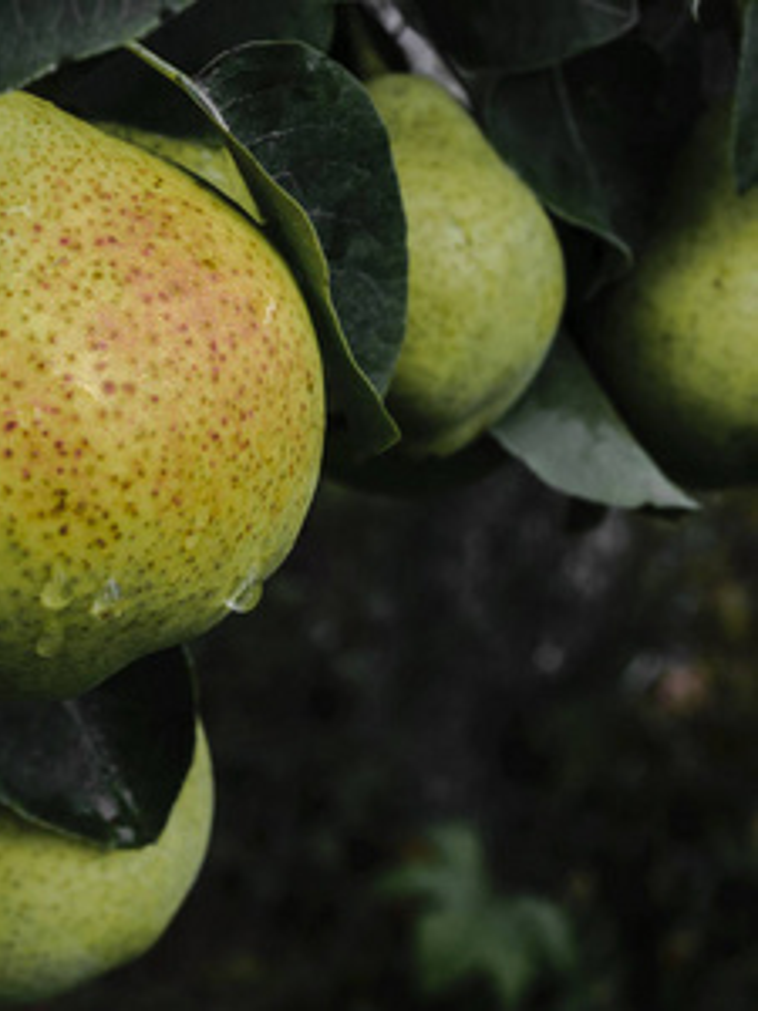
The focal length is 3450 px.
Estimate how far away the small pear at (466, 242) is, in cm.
57.8
